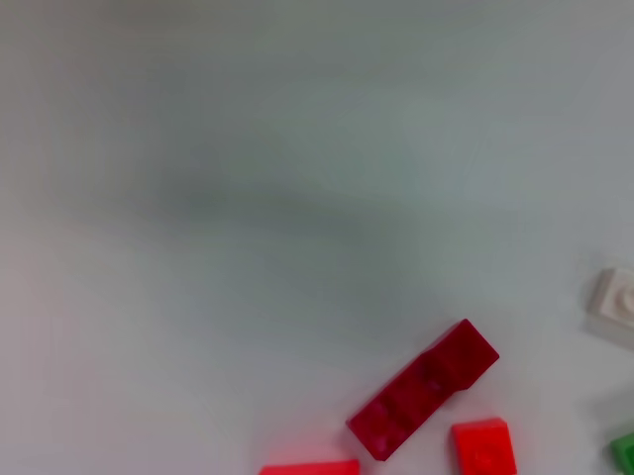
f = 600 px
Is a leftward move in the image the correct choice for getting from the small red block located at <482, 442> to the small green block located at <621, 445>?
Answer:
No
If a wiper moved leftward across the whole photo, which would it pass later, the small green block located at <621, 445> or the dark red block located at <457, 360>?
Answer:
The dark red block
